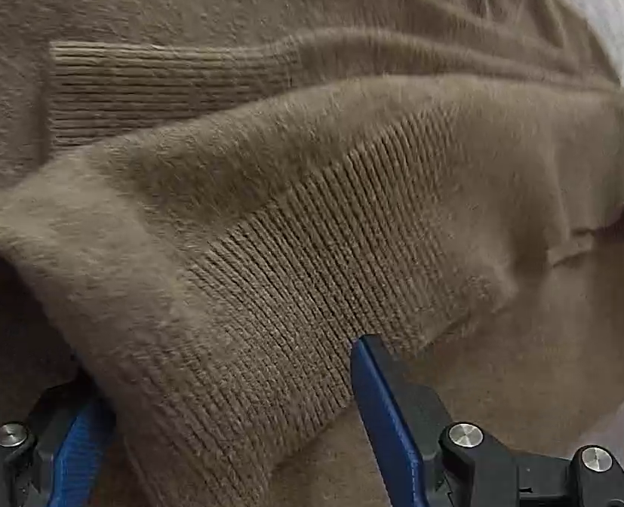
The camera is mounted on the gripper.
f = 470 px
Prompt: which is deeper the point at (497, 493) or the point at (124, 337)
a: the point at (124, 337)
b: the point at (497, 493)
Response: a

Prompt: In this picture, how far from the camera is the point at (229, 182)?
a: 8 cm
b: 12 cm
c: 5 cm
d: 19 cm
Response: b

Prompt: Tell me if the point at (221, 180) is farther away than the point at (281, 24).
a: Yes
b: No
Response: b

Prompt: The point at (142, 383) further away than the point at (286, 18)?
a: Yes
b: No
Response: b

Prompt: Could you tell me how far apart the point at (142, 383) and the point at (221, 180) really are?
a: 4 cm
b: 6 cm
c: 8 cm
d: 3 cm
Response: b

